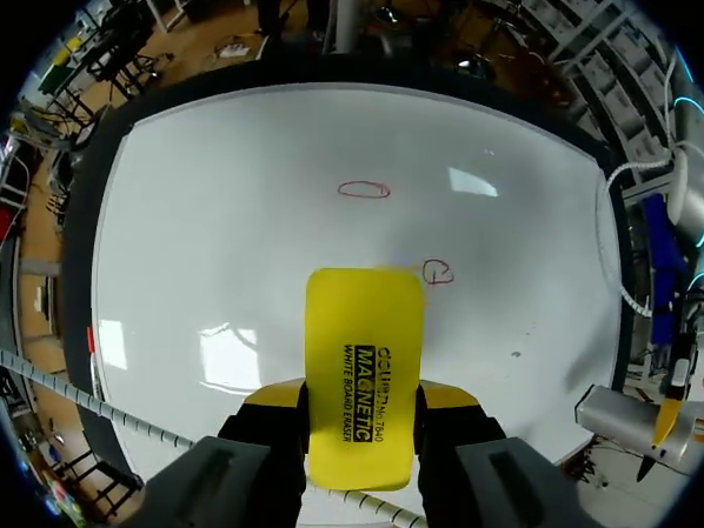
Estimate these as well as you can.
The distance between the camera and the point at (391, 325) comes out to 9.1 cm.
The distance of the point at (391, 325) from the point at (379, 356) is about 1.3 cm.
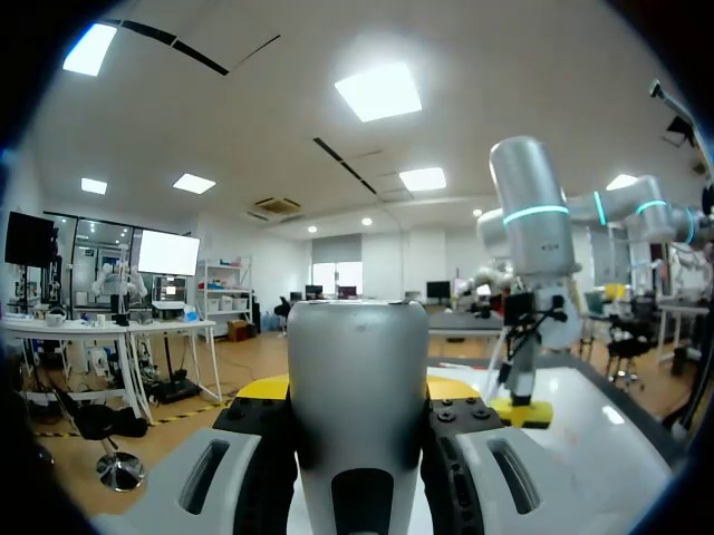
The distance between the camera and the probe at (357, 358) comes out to 6.7 cm.
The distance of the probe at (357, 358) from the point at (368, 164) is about 317.4 cm.
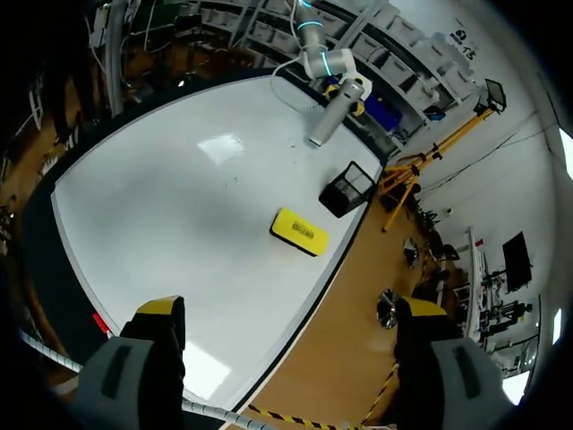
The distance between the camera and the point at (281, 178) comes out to 41.2 cm.
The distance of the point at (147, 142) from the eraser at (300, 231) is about 38.6 cm.
